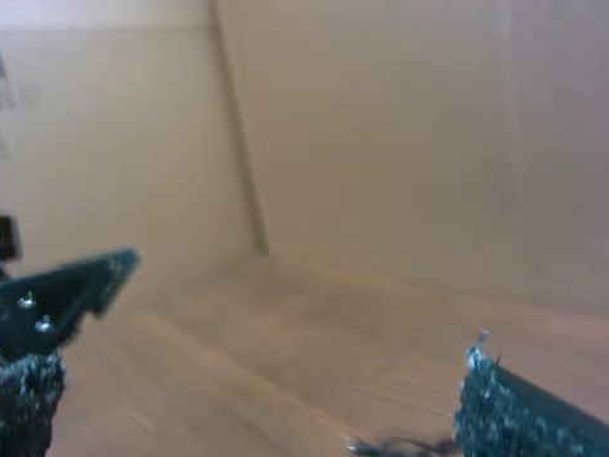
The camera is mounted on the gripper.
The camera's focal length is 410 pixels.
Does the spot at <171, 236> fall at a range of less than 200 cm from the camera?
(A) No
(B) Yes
B
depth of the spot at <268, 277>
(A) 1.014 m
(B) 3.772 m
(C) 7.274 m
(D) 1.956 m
A
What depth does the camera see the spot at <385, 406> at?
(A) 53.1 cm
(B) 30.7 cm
A
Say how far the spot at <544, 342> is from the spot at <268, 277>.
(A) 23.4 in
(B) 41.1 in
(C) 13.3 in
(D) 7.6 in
A
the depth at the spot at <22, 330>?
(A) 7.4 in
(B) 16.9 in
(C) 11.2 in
C
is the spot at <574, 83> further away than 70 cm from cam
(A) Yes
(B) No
B
